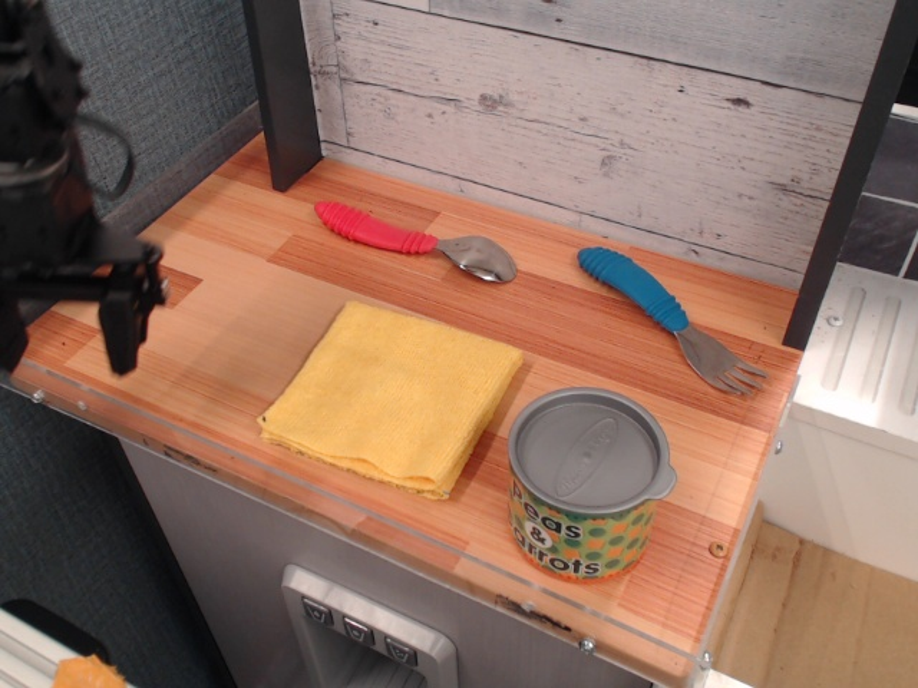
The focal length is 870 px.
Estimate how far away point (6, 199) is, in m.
0.35
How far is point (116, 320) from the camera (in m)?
0.39
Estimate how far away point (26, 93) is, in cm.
32.8
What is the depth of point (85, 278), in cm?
39.4
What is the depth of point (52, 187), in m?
0.36
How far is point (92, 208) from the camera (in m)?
0.40
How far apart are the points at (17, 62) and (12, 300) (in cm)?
11.0
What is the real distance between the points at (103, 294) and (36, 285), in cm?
3.1
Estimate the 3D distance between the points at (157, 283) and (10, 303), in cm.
7.6
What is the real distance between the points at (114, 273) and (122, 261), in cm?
1.2
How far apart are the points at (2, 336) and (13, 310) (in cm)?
1.7
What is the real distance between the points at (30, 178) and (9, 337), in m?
0.10
